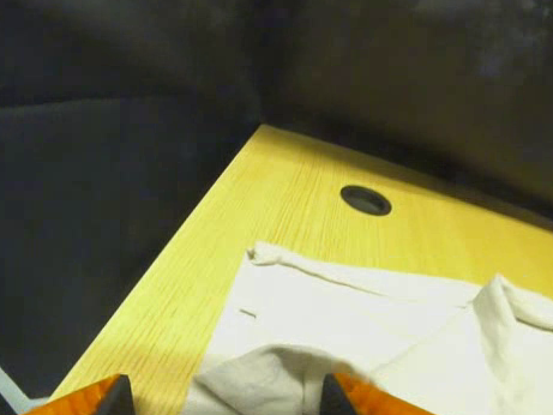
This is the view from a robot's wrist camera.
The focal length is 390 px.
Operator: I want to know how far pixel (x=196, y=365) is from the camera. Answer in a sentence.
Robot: The distance between the camera and pixel (x=196, y=365) comes out to 0.183 m.
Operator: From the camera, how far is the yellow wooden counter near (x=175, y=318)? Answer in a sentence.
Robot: The yellow wooden counter near (x=175, y=318) is at a depth of 0.208 m.
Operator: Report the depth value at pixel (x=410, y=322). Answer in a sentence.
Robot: From the viewpoint of this photo, pixel (x=410, y=322) is 0.253 m away.
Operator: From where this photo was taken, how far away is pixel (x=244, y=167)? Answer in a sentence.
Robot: From the viewpoint of this photo, pixel (x=244, y=167) is 0.414 m away.
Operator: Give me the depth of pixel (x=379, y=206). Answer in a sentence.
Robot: From the lens, pixel (x=379, y=206) is about 0.408 m away.
